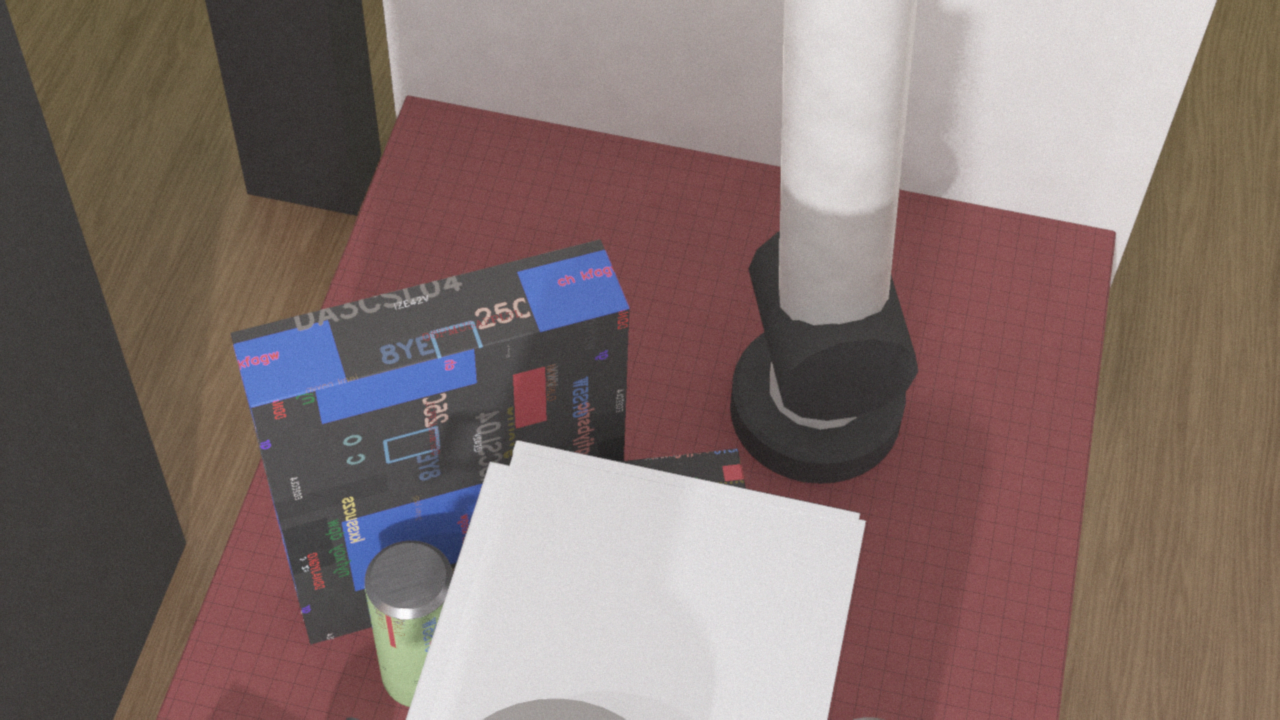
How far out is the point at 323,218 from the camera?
2.664 meters

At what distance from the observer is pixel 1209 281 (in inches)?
103.98

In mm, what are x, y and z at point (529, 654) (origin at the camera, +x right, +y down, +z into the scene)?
(-52, 138, 925)

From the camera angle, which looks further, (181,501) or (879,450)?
(181,501)

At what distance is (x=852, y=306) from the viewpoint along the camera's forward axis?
1248 mm

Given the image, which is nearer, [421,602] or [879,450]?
[421,602]

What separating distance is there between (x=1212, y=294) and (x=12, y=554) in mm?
1577

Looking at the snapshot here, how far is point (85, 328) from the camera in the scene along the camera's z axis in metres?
1.935

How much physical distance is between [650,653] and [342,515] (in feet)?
1.045

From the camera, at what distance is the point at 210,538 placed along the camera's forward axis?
7.814 feet

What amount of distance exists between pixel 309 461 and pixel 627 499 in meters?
0.237

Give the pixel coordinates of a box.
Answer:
(426, 410)

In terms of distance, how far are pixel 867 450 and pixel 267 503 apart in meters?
0.415

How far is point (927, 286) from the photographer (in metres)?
1.481

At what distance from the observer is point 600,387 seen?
3.820 feet

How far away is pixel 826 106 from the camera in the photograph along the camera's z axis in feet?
3.580

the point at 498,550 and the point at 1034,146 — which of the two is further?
the point at 1034,146

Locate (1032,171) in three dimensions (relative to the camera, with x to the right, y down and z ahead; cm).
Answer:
(29.5, -14.2, 148.3)
